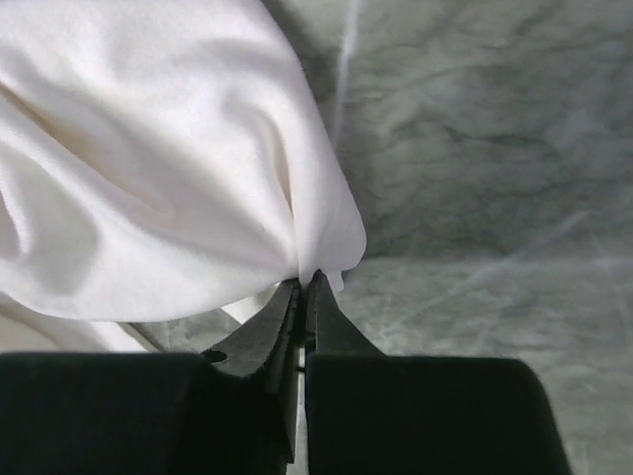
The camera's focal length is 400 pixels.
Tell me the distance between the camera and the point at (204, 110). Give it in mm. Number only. 129
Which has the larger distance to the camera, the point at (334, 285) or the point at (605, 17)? point at (334, 285)
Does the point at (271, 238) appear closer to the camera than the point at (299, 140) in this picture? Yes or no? No
